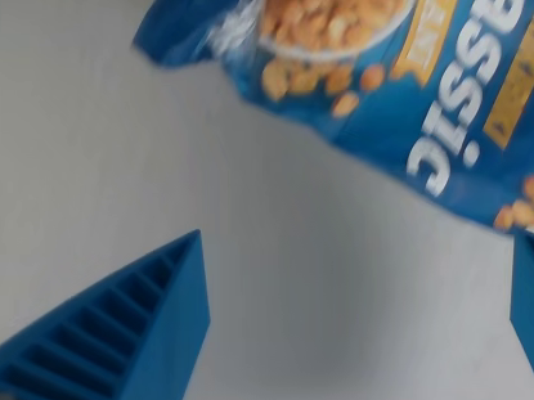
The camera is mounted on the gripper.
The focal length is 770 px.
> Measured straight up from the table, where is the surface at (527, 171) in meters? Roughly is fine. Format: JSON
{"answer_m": 0.03}
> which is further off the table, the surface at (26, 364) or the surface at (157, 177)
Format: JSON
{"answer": "surface at (26, 364)"}
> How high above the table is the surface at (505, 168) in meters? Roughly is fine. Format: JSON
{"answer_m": 0.03}
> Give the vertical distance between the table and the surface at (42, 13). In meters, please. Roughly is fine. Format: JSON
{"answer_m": 0.00}
